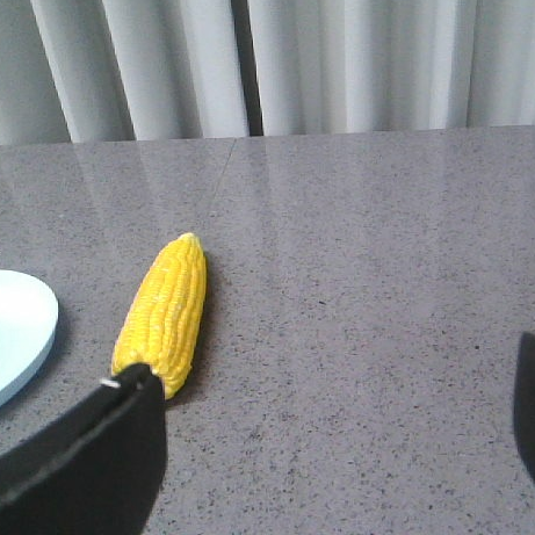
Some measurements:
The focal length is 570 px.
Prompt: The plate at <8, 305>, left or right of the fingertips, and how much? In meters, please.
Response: left by 0.267

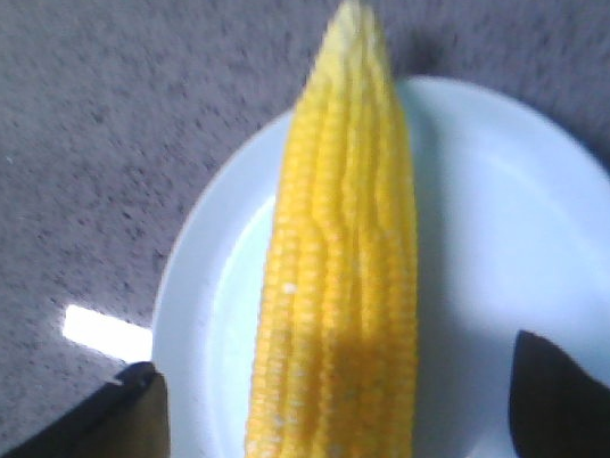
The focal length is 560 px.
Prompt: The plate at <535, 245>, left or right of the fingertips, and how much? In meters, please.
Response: right by 0.057

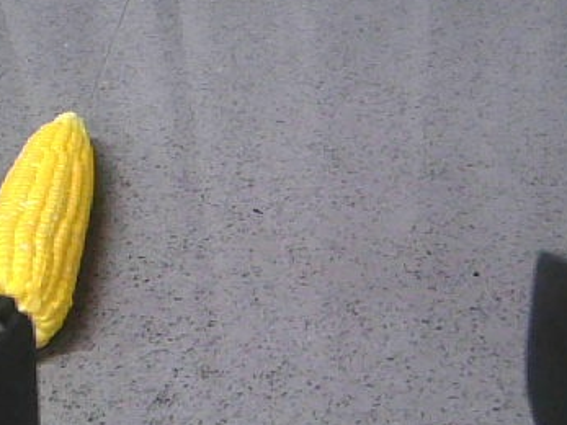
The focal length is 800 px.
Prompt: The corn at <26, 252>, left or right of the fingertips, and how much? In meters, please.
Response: left by 0.116

